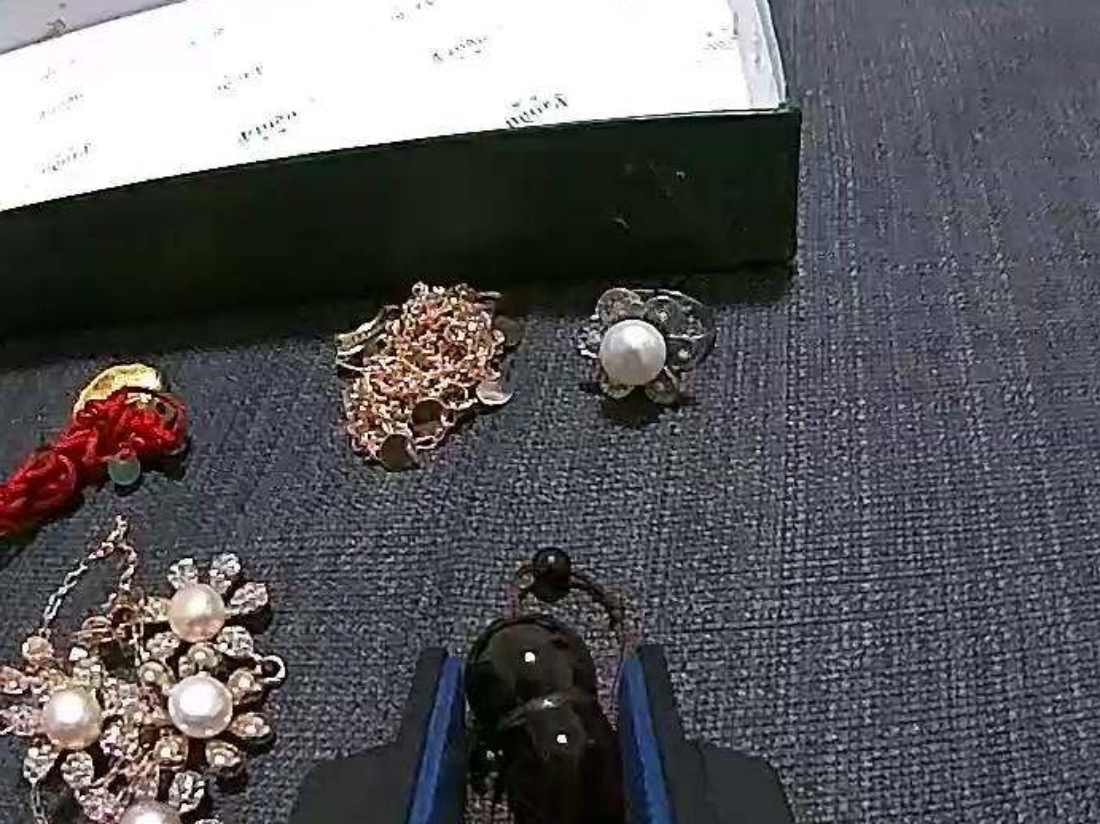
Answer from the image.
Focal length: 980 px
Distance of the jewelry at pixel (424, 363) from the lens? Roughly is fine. The jewelry at pixel (424, 363) sits about 0.17 m away.
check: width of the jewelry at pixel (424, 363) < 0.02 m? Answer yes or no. No.
